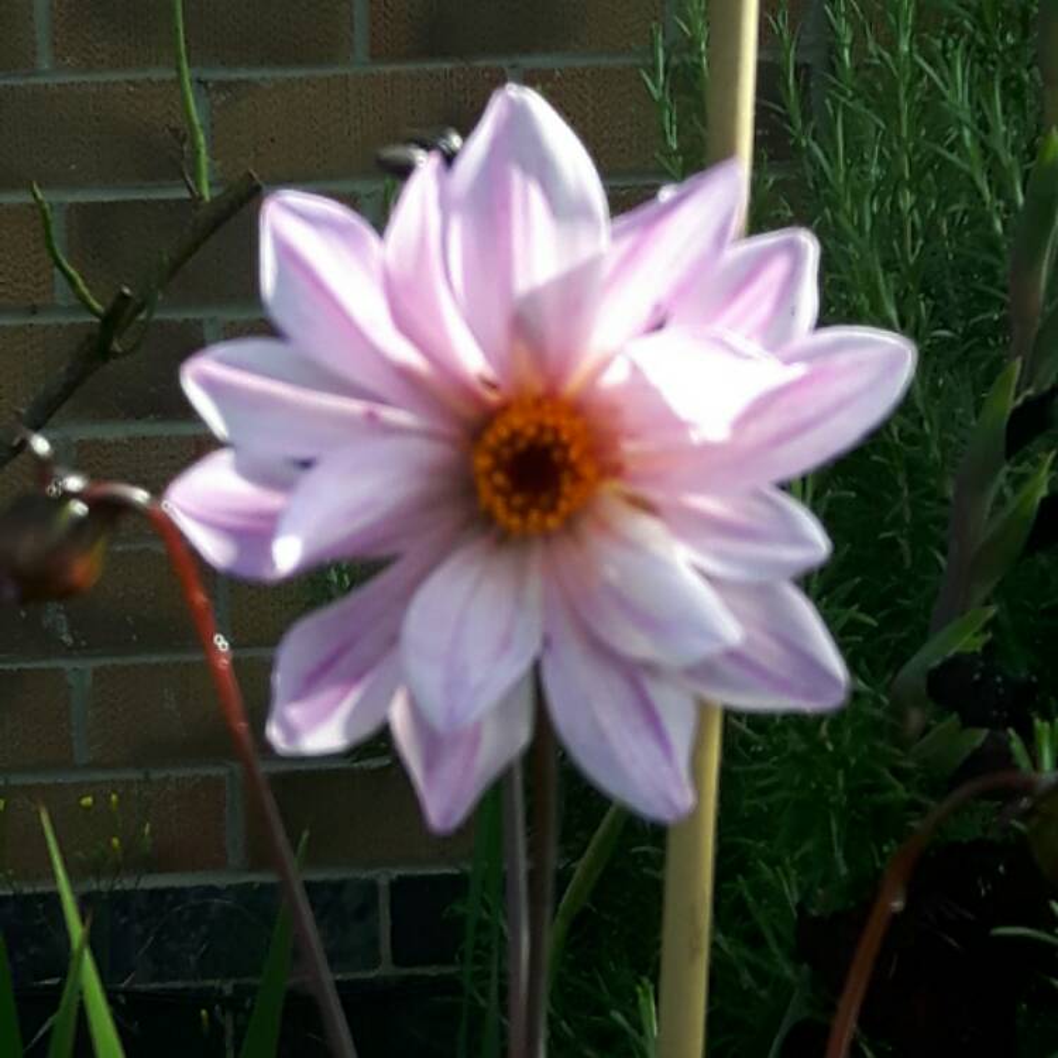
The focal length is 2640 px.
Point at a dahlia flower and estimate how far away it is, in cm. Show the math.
Location: (535, 464)
Edge pixels: (196, 464), (862, 436)
Apparent size = √((862 - 196)² + (464 - 436)²) = 667 px
Real size ≈ 10.7 cm
Distance from the camera = focal length × real size / apparent size = 2640 × 10.7 / 667 = 42.4 cm
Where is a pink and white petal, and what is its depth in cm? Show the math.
Location: (519, 215)
Edge pixels: (500, 381), (539, 96)
Apparent size = √((539 - 500)² + (381 - 96)²) = 288 px
Real size ≈ 4.6 cm
Distance from the camera = focal length × real size / apparent size = 2640 × 4.6 / 288 = 42.2 cm
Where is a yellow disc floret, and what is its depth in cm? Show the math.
Location: (535, 464)
Edge pixels: (514, 533), (556, 398)
Apparent size = √((556 - 514)² + (533 - 398)²) = 141 px
Real size ≈ 2.3 cm
Distance from the camera = focal length × real size / apparent size = 2640 × 2.3 / 141 = 43.1 cm
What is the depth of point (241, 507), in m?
0.430
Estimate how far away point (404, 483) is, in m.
0.428
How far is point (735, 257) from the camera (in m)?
0.429
